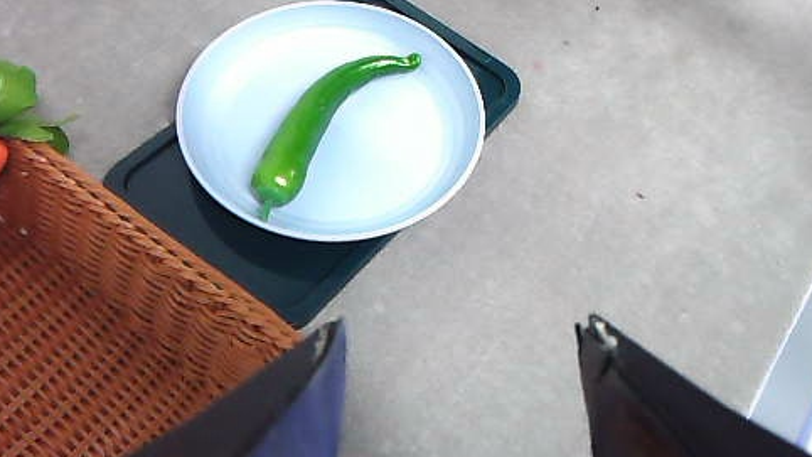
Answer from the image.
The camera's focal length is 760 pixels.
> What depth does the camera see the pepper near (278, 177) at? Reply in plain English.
Seen from the camera, the pepper near (278, 177) lies at a depth of 47.9 cm.
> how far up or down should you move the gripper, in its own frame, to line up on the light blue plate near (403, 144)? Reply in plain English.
The up/down move of the end effector in its own frame that lines it up with the light blue plate near (403, 144) is 8.7 cm down.
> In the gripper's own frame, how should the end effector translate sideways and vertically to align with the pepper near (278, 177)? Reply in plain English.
To line the gripper up with the pepper near (278, 177) in its own frame, it should move 11.9 cm left and 9.1 cm down.
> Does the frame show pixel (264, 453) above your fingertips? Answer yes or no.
No.
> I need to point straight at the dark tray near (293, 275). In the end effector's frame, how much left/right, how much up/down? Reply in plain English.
In the gripper frame, pointing the fingers straight at the dark tray near (293, 275) calls for a shift of 10.6 cm left and 14.3 cm down.
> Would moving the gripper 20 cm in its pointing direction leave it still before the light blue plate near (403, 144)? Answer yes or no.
yes
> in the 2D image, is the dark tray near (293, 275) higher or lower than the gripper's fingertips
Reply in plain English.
In the 2D image, the dark tray near (293, 275) appears higher than the gripper's fingertips.
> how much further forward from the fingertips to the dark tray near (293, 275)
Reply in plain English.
The forward offset of the dark tray near (293, 275) from the gripper's fingertips along the tool axis is 31.5 cm.
